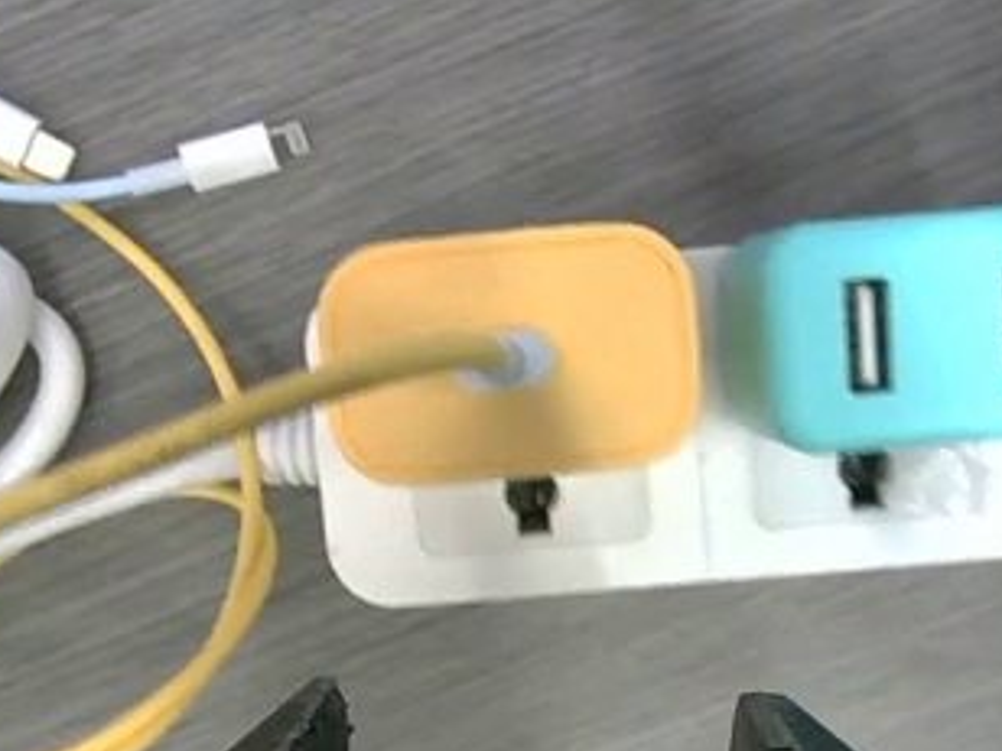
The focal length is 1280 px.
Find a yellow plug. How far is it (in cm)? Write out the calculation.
Pixel: (600, 294)
Edges: (499, 231), (522, 477)
Apparent size = sqrt((522 - 499)**2 + (477 - 231)**2) = 247 px
Actual size ~ 2.7 cm
Distance from the camera = focal length * actual size / apparent size = 1280 * 2.7 / 247 = 14.0 cm
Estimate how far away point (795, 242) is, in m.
0.14
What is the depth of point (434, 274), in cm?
14.2
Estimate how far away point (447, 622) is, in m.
0.22
